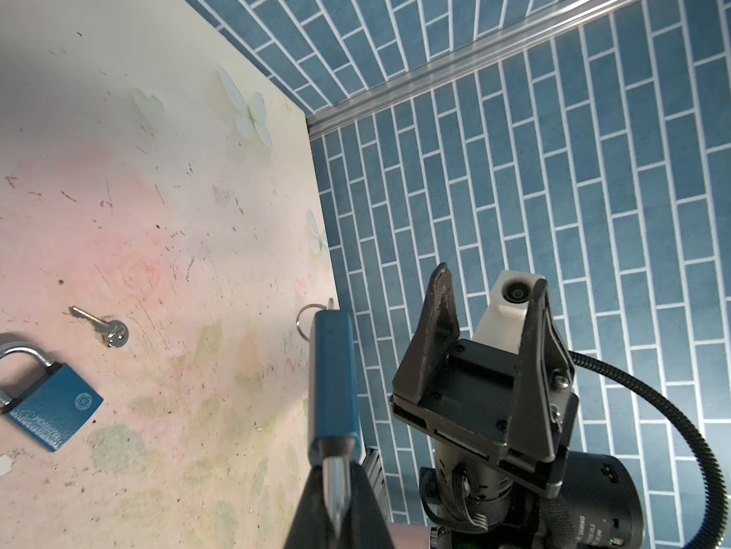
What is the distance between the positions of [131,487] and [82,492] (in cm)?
3.4

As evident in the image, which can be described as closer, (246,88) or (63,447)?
(63,447)

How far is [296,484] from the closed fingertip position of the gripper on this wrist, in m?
0.385

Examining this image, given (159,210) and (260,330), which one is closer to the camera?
(159,210)

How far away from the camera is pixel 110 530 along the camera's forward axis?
0.607ft

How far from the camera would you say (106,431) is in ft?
0.644

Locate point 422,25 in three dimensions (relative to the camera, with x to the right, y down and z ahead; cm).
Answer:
(8.6, -36.7, 53.4)

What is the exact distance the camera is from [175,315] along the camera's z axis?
0.270 metres

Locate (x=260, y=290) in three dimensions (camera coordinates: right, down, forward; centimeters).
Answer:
(-14.3, 2.2, 39.9)

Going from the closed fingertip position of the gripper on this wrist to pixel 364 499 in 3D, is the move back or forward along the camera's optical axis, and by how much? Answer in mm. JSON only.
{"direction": "back", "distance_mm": 17}

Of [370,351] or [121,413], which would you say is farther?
[370,351]

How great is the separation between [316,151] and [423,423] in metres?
0.673

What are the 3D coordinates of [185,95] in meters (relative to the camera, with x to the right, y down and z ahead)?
(-0.202, -0.184, 0.338)

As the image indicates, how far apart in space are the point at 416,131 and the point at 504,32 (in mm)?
196

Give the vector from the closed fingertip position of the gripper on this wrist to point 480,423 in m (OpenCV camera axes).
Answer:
(0.072, 0.017, 0.078)

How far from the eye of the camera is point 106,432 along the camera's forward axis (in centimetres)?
19.6

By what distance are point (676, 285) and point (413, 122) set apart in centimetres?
52.7

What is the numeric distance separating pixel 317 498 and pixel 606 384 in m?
0.698

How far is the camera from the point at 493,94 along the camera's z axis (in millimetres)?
630

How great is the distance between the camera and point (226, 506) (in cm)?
28.1

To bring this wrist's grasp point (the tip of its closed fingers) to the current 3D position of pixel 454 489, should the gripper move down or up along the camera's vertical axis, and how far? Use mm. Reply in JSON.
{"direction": "down", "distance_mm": 66}

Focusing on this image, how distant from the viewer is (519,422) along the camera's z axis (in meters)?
0.151

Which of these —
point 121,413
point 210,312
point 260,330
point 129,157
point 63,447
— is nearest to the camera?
point 63,447

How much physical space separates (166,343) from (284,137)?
0.407 m

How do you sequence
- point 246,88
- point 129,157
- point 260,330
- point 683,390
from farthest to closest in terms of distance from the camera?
point 683,390, point 246,88, point 260,330, point 129,157

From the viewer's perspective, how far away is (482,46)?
0.614 metres

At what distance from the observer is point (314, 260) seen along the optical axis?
57.8 centimetres
